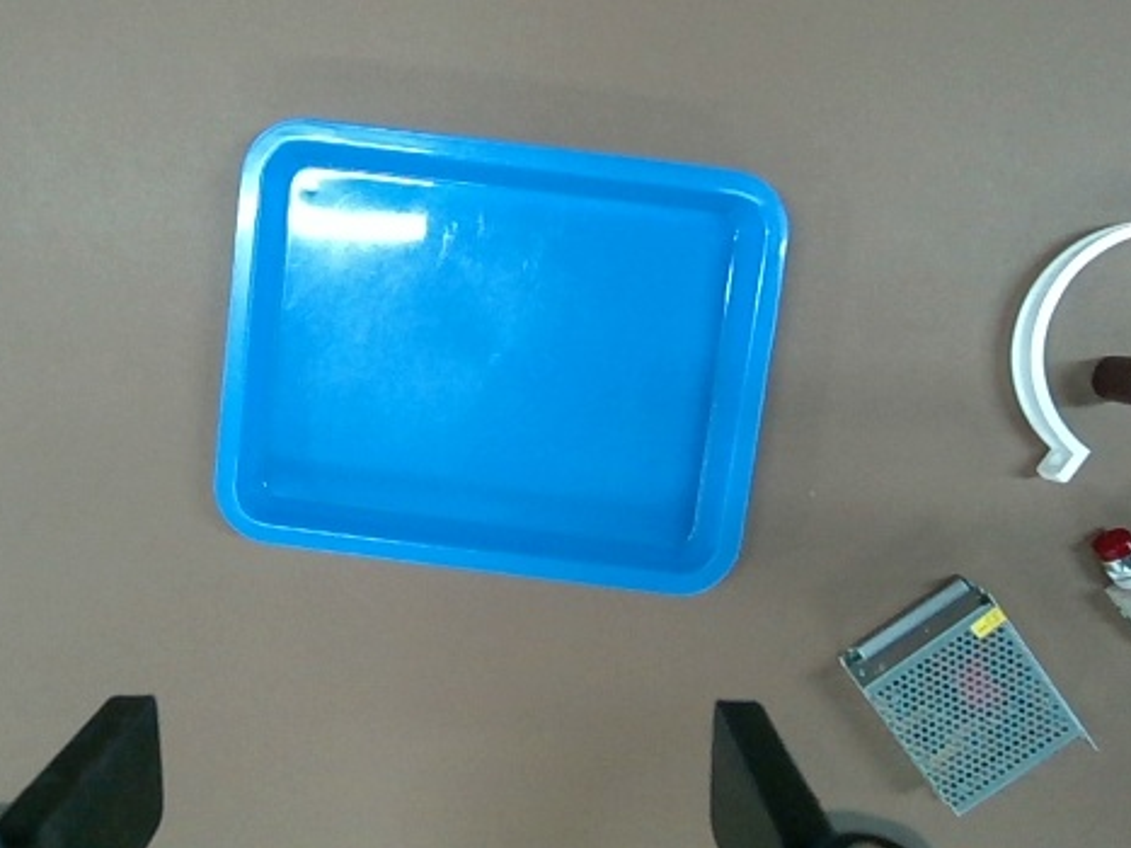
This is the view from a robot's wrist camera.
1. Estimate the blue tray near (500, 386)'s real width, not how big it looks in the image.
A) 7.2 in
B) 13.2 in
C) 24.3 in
B)
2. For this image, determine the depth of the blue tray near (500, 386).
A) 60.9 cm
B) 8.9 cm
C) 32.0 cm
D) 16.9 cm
A)
